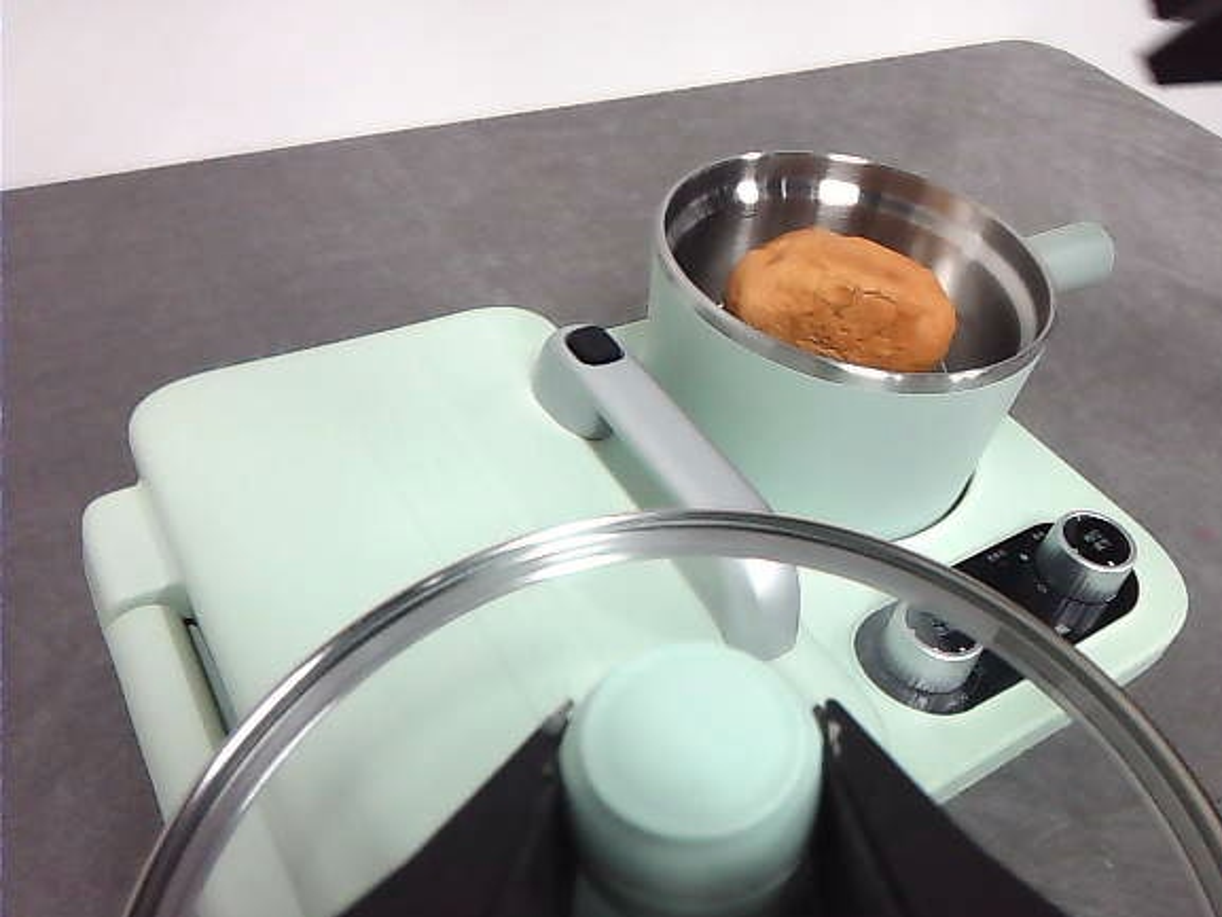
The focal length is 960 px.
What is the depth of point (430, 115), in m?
0.681
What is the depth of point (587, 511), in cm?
33.5
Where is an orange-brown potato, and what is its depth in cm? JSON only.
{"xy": [839, 299], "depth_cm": 36.4}
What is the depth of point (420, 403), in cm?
36.1
